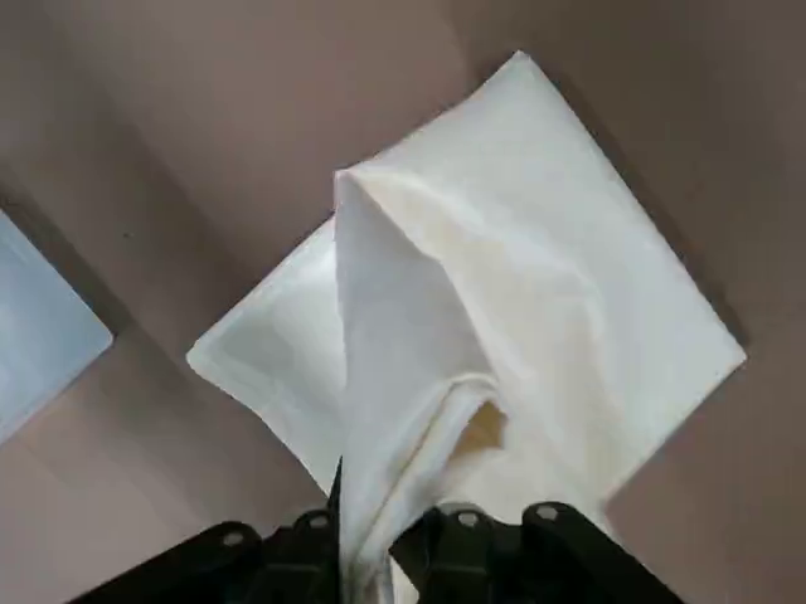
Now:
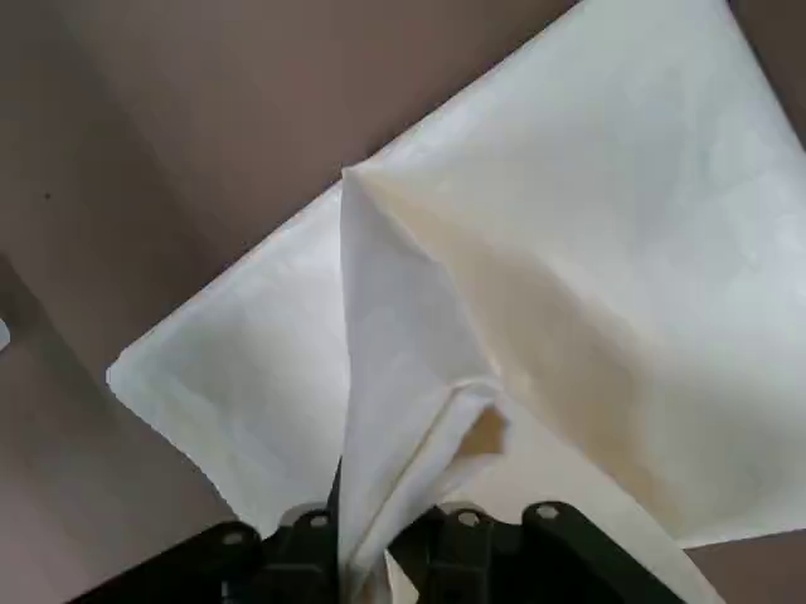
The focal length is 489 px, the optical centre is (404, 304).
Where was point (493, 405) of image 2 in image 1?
moved
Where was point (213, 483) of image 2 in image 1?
[269, 427]
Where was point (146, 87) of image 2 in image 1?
[193, 163]
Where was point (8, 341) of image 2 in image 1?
[110, 342]
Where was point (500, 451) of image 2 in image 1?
moved
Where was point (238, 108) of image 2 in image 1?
[257, 174]
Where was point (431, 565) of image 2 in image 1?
on the gripper
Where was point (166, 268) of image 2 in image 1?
[220, 282]
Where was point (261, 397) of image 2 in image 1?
[295, 364]
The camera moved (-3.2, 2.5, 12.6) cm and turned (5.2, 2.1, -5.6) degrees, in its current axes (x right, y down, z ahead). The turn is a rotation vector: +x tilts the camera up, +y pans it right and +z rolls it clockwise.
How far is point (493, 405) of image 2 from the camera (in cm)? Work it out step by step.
In image 1: it moved, so can't triangulate
Depth ≈ 11.1 cm
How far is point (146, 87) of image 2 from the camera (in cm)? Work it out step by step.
In image 1: (193, 163)
Lens distortion: small
With the camera's turn undone = (193, 163) rotated by (-5.2, -2.1, 5.6) degrees = (189, 188)
Parallax in y = 188 - 87 = 101 px
Pixels from centre = 188 - 304 = -116 px
Depth = (focal length * move down - pixels from centre * move ahead) / parallax = (489 * 2.5 - (-116) * 12.6) / 101 = (1222.5 - (-1461.6)) / 101 = 2684.1 / 101 = 26.6 cm
